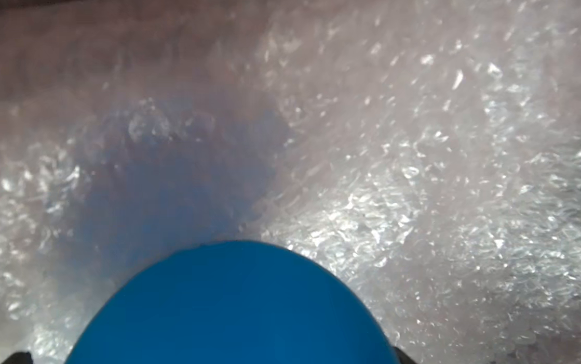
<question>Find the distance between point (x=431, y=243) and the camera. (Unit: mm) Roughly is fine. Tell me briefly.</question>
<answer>About 157 mm.</answer>
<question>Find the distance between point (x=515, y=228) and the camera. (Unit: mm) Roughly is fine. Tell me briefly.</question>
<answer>About 175 mm.</answer>
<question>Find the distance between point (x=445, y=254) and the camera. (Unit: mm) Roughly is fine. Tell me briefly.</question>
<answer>About 165 mm.</answer>
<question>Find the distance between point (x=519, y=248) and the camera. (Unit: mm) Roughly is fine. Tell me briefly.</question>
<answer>About 185 mm.</answer>
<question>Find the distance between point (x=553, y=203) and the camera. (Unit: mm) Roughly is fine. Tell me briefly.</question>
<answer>About 176 mm.</answer>
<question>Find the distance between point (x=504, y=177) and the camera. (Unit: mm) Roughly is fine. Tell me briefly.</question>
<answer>About 152 mm.</answer>
